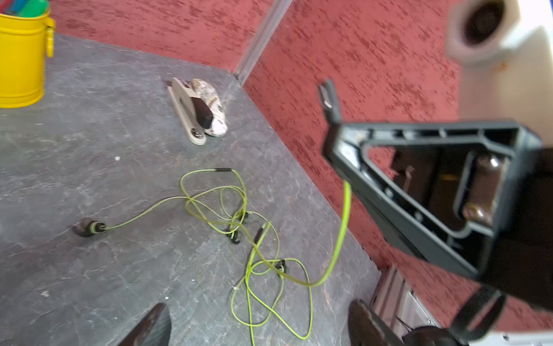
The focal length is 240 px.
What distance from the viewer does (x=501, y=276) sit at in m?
0.099

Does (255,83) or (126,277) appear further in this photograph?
(255,83)

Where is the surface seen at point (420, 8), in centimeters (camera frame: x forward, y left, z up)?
(54.8, -31.2, 33.7)

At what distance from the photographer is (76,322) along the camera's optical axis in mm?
207

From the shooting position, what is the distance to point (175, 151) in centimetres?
41.4

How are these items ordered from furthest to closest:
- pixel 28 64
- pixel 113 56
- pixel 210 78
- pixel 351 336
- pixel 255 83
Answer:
pixel 255 83
pixel 210 78
pixel 113 56
pixel 28 64
pixel 351 336

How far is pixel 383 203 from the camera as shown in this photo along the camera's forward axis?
4.17 inches

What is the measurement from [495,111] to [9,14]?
1.466ft

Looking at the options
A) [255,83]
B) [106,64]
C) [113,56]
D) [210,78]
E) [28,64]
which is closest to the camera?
[28,64]

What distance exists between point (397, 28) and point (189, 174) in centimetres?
56.3

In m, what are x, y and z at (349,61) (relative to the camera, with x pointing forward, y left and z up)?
(0.643, -0.190, 0.273)

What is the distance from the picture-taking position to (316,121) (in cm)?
71.9

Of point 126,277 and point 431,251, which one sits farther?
point 126,277

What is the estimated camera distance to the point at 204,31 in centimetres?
62.1

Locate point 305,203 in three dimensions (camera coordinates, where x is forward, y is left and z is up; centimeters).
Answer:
(57.9, -6.7, -7.0)

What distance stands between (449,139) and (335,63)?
622 mm

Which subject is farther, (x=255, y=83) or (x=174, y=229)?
(x=255, y=83)

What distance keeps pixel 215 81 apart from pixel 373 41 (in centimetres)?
42.0

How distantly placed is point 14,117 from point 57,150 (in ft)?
0.206

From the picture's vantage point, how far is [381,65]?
0.605 meters

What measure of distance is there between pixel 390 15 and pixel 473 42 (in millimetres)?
545

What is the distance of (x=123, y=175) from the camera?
324mm

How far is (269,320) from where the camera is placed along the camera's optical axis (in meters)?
0.334
